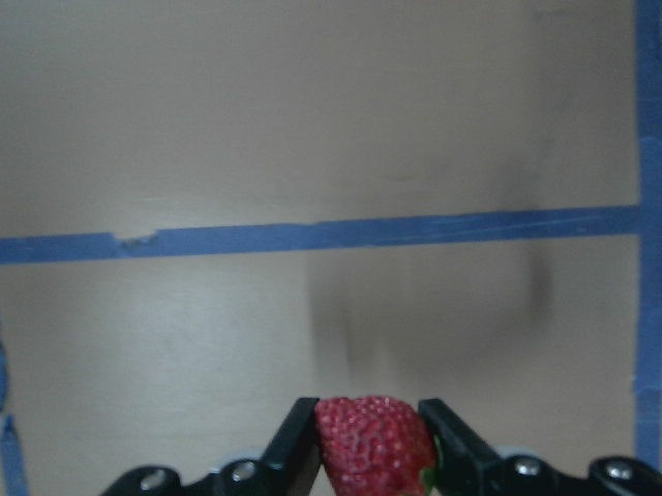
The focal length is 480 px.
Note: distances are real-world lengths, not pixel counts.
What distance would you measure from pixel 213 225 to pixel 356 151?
0.057m

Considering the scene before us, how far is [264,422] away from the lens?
182 mm

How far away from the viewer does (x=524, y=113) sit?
0.161 meters

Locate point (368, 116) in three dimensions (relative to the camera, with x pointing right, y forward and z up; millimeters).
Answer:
(12, 164, 46)

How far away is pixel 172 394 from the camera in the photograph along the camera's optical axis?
182mm

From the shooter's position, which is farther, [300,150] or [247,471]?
[300,150]

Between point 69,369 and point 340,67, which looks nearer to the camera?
point 340,67

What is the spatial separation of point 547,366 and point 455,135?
3.49 inches

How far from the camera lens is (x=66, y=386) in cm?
18.4

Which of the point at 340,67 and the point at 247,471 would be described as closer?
the point at 247,471

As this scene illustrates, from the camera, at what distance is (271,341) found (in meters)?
0.177

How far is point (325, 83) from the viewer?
0.534ft

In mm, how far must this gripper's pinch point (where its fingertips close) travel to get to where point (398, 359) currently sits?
26

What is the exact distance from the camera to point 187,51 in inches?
6.45

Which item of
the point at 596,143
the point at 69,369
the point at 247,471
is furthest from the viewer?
the point at 69,369

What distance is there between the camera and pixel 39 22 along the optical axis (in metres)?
0.165

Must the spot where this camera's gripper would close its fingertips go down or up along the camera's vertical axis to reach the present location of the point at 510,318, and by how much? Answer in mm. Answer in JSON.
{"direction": "up", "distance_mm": 33}

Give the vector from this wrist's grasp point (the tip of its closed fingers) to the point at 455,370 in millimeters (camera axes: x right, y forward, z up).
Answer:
(33, 14, 14)

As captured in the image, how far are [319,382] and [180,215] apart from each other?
0.260 feet

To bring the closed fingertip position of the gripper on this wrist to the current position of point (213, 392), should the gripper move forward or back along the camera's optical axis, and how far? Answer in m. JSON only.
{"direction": "forward", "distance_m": 0.020}

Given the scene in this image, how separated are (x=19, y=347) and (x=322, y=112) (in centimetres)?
14.5

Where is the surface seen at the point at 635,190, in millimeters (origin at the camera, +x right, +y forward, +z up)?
(103, 162, 20)

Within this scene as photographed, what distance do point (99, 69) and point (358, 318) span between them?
126 millimetres

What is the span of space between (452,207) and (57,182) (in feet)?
0.463

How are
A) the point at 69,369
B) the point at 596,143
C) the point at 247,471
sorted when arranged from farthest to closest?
1. the point at 69,369
2. the point at 596,143
3. the point at 247,471

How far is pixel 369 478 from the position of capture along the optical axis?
0.394ft

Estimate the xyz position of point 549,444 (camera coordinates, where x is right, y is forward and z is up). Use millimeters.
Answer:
(80, 177, -72)
